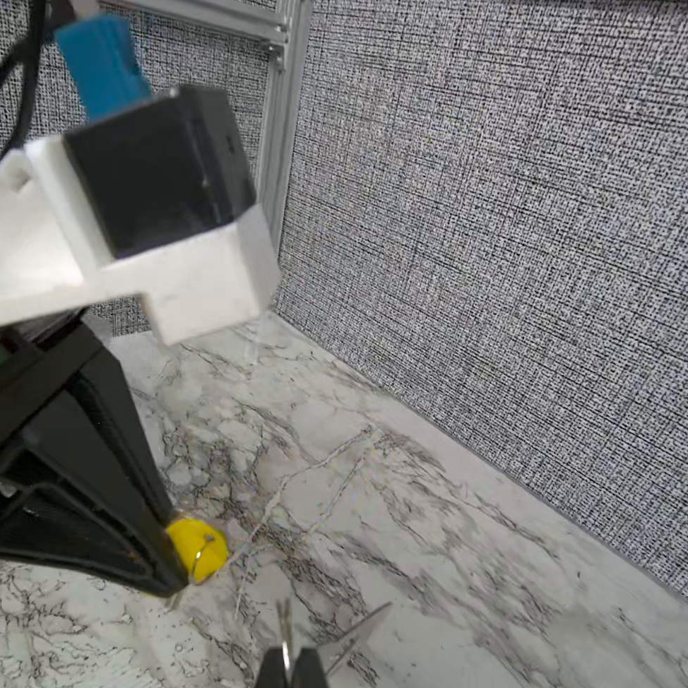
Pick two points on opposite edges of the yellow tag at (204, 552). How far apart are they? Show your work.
Physical size ≈ 2.1 cm
Edges: (188, 518), (214, 572)
Size in the image = √((214 − 188)² + (572 − 518)²) = 60 px
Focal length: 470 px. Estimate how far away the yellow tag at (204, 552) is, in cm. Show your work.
Depth = focal length × physical size ÷ size in the image = 470 × 2.1 ÷ 60 = 16.4 cm
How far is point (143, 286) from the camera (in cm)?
10.5
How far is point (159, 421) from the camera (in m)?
0.550
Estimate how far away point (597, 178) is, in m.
0.480
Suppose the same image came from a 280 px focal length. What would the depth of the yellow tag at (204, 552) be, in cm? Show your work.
Depth = focal length × physical size ÷ size in the image = 280 × 2.1 ÷ 60 = 9.8 cm
